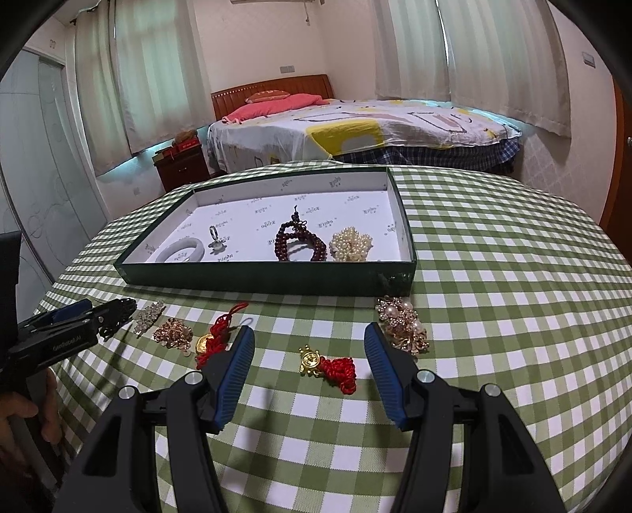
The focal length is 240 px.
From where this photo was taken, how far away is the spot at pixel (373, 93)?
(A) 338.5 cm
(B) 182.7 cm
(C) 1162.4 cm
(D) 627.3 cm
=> (B) 182.7 cm
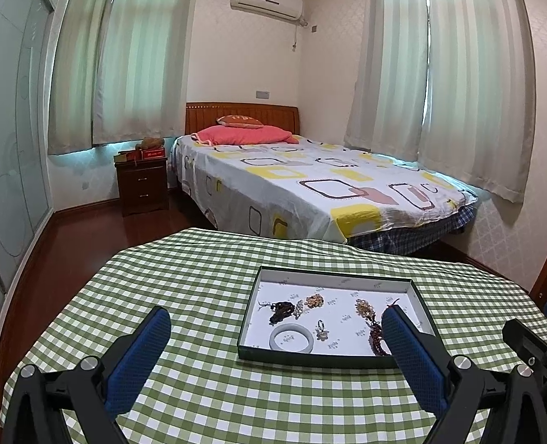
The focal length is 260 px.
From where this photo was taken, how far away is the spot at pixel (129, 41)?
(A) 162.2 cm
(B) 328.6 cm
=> (A) 162.2 cm
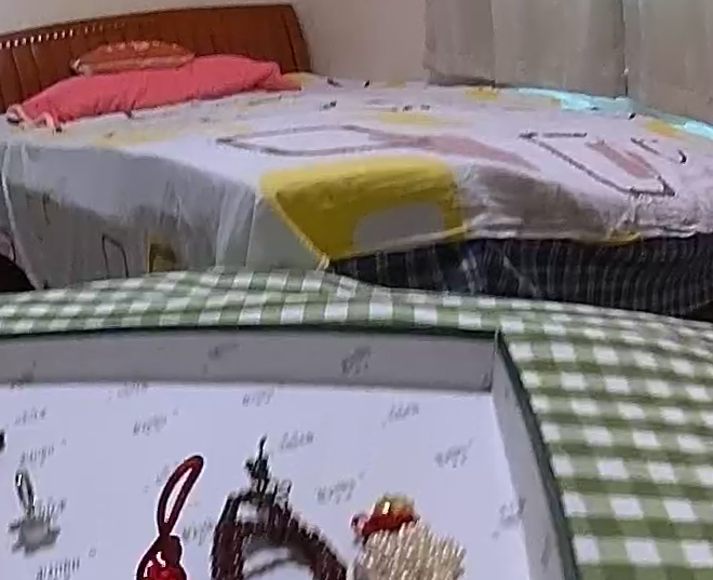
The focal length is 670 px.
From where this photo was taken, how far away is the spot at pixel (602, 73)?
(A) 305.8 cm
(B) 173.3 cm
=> (B) 173.3 cm
